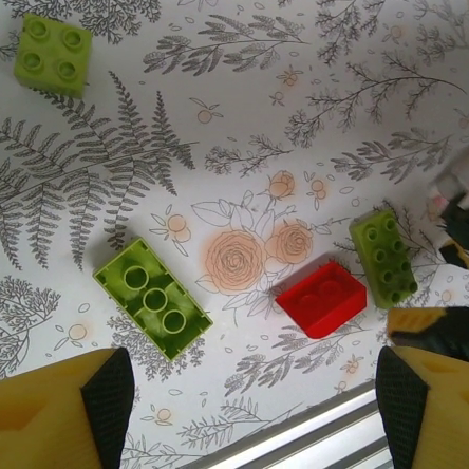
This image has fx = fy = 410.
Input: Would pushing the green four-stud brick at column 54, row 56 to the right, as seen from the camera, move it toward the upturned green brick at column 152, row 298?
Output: yes
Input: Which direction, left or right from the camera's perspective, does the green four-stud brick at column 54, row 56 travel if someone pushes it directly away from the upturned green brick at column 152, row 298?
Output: left
